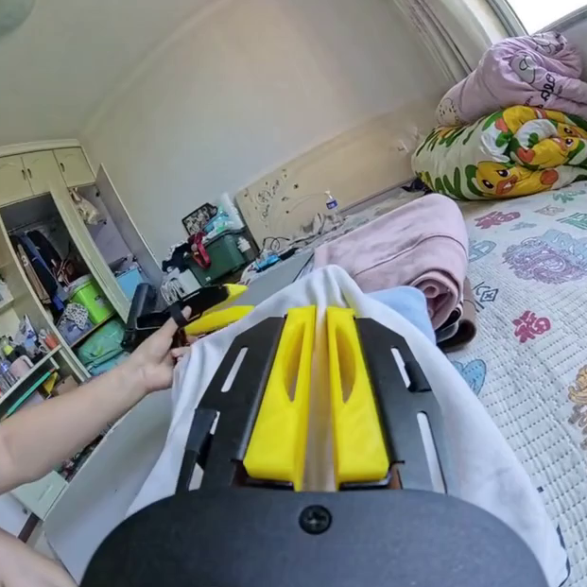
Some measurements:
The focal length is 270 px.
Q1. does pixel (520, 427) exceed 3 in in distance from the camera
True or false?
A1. true

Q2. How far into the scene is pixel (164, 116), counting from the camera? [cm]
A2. 249.7

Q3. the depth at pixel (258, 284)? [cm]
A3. 161.1

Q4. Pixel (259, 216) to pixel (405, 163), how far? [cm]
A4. 149.3

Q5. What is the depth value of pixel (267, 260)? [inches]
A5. 84.5

